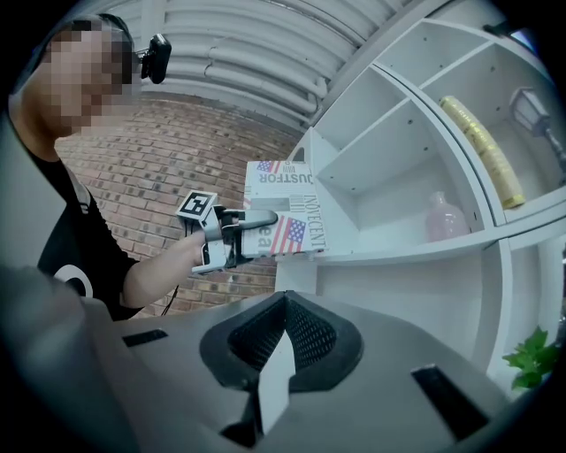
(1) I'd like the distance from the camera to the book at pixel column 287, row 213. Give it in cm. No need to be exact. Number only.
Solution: 28
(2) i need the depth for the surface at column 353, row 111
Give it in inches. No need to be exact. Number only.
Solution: 18
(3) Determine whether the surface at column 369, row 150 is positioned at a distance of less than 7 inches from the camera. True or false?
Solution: false
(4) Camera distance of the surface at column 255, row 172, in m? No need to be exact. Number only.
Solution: 0.32
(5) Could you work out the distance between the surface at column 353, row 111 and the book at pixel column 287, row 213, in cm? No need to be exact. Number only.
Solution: 60
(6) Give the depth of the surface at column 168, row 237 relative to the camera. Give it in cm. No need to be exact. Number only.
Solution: 56
